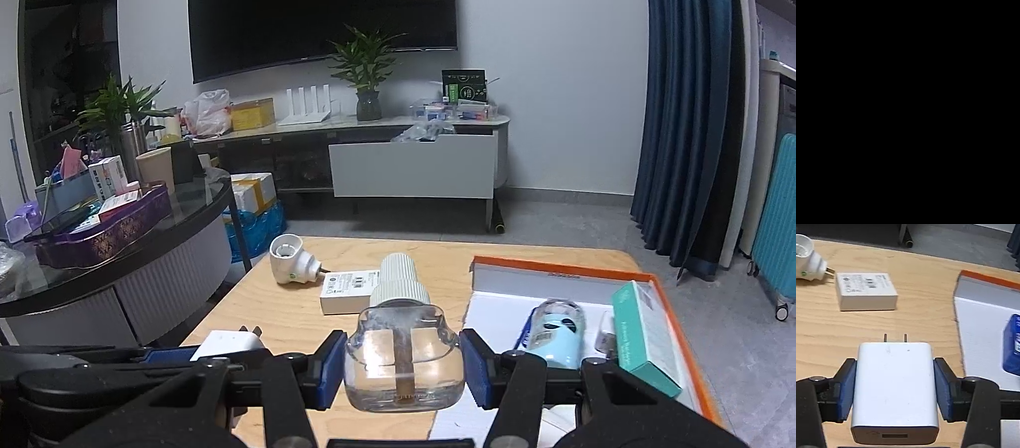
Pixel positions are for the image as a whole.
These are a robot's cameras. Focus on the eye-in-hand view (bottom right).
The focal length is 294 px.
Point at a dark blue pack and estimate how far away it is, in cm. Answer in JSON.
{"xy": [1016, 348], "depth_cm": 30.8}
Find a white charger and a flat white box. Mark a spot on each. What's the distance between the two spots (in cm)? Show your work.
White charger: at (895, 392), depth ≈ 12.0 cm
Flat white box: at (866, 291), depth ≈ 35.8 cm
Offset across the image ≈ 6.1 cm
Depth offset = 35.8 − 12.0 = 23.8 cm
Straight-line distance = √(offset across the image² + depth offset²) = √(6.1² + 23.8²) = 24.6 cm
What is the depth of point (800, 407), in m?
0.08
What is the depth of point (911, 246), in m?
1.41
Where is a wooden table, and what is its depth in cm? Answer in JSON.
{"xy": [803, 328], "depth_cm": 31.7}
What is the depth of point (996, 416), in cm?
7.4
